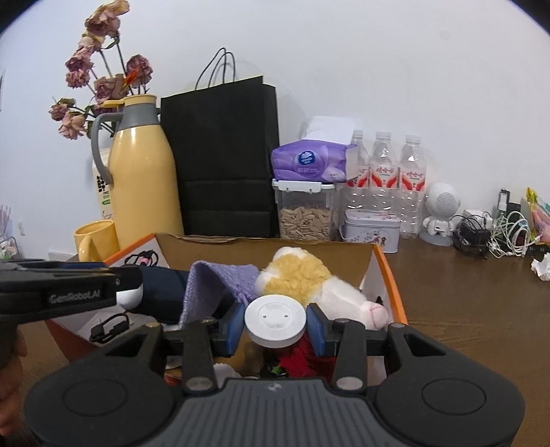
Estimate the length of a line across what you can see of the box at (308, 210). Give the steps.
Real size ~ 11.1 cm
Endpoints: (277, 209), (337, 212)
Size in pixels = sqrt((337 - 277)**2 + (212 - 209)**2) = 60 px
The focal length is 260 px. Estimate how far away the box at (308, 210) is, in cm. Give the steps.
Distance from the camera = focal length * real size / size in pixels = 260 * 11.1 / 60 = 48.1 cm
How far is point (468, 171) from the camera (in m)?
0.454
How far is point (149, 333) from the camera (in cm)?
8.0
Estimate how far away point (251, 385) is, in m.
0.056
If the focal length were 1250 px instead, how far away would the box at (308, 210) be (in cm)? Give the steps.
Distance from the camera = focal length * real size / size in pixels = 1250 * 11.1 / 60 = 231.2 cm
